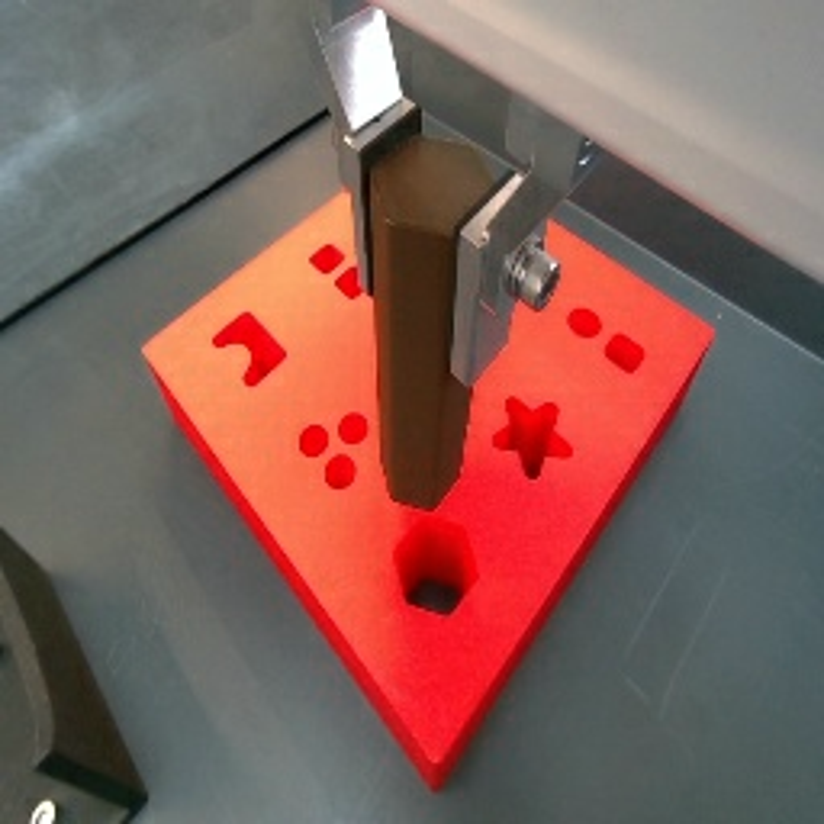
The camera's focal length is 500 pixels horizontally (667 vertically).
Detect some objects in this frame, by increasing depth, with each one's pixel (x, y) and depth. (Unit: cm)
- black plastic part: [59, 735], 17.3 cm
- red shape sorting board: [268, 374], 26.9 cm

